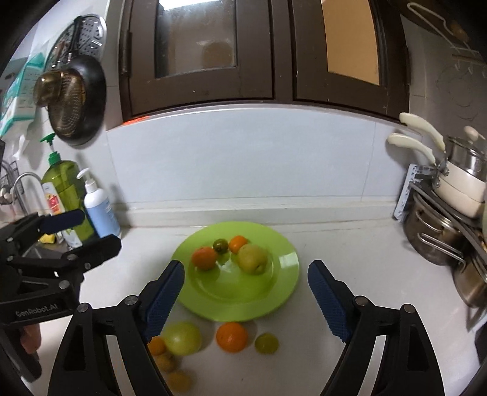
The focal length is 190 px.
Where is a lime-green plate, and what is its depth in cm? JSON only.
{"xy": [224, 293], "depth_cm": 27.1}
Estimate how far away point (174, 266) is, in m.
0.101
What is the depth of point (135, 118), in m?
0.359
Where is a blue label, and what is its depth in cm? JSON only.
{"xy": [102, 216], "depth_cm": 32.3}
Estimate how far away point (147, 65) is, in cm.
29.1
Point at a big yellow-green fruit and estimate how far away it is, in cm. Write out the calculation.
Location: (251, 257)
Opposite edges: (237, 255), (267, 263)
Apparent size = sqrt((267 - 237)^2 + (263 - 255)^2) = 31 px
Actual size ≈ 4.8 cm
Depth = focal length * actual size / apparent size = 190 * 4.8 / 31 = 29.4 cm
